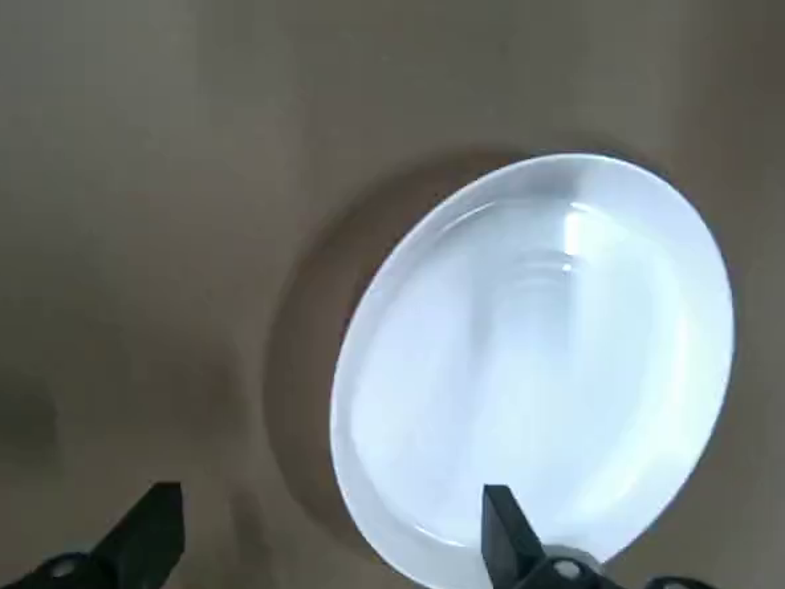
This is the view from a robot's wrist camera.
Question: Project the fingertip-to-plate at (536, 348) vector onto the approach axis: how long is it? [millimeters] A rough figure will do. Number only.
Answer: 68

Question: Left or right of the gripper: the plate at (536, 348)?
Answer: right

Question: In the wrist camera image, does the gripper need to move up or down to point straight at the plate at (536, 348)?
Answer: up

